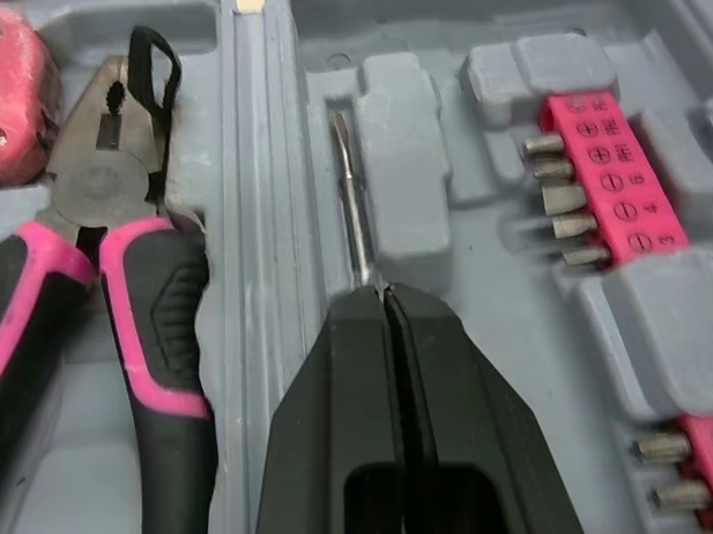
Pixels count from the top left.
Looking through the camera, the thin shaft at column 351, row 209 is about 12.3 centimetres away.
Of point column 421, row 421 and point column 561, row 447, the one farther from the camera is point column 561, row 447.
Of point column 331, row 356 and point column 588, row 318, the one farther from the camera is point column 588, row 318.
